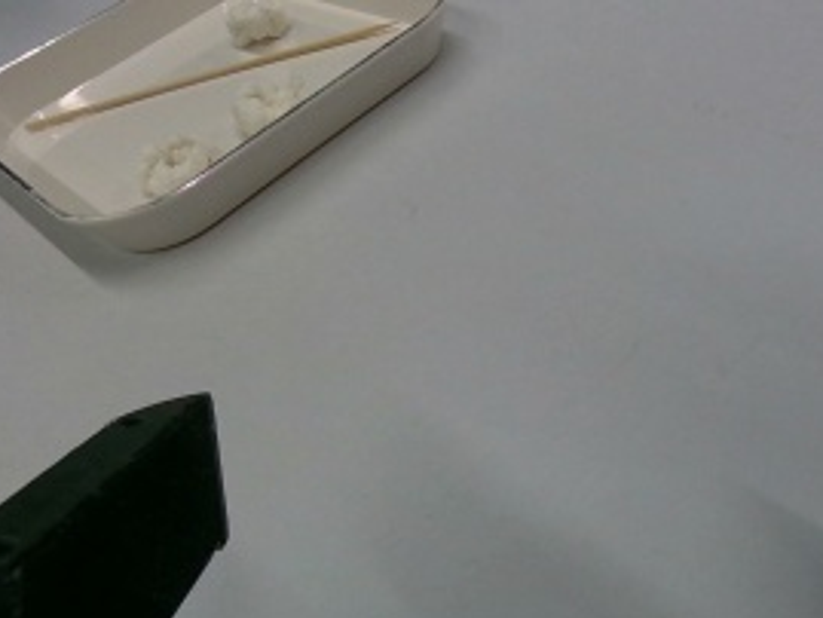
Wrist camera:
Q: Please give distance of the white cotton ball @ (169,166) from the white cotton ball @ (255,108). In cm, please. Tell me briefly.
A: Around 3.2 cm, point to point.
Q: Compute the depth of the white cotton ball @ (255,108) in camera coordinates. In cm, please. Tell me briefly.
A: Estimated at 21.2 cm.
